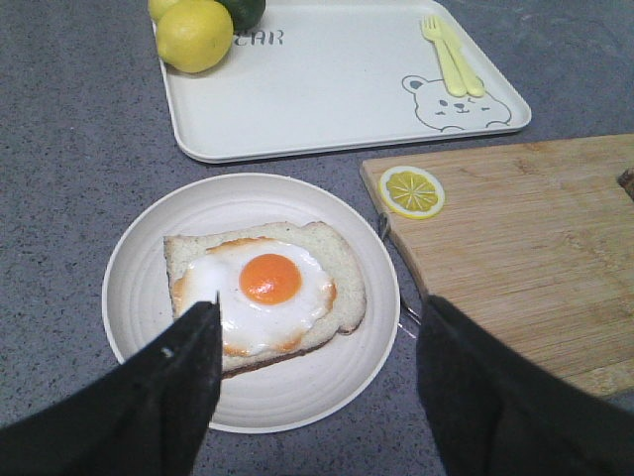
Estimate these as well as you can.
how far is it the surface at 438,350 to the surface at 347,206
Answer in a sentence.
Measured in 3D, the distance from the surface at 438,350 to the surface at 347,206 is 28.8 centimetres.

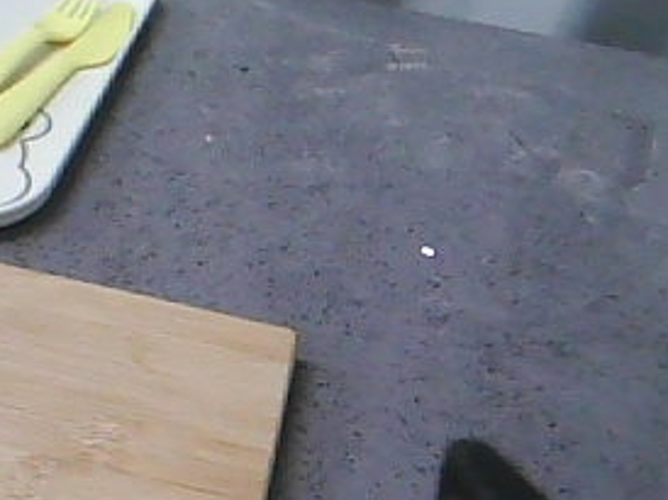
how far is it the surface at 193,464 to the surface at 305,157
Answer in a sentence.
Measured in 3D, the distance from the surface at 193,464 to the surface at 305,157 is 22.5 centimetres.

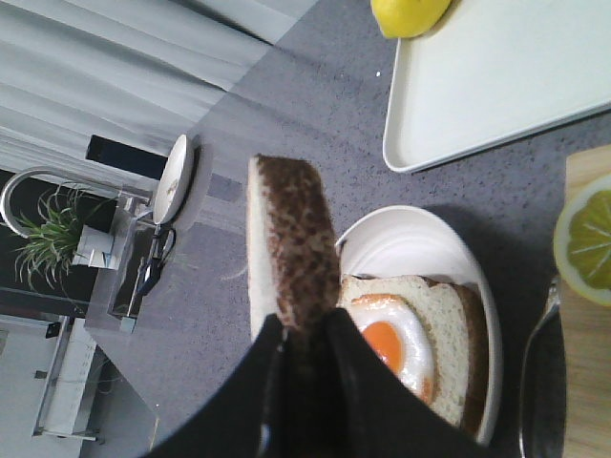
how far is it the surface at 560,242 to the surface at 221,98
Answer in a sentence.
Measured in 3D, the distance from the surface at 560,242 to the surface at 221,98 is 88.3 centimetres.

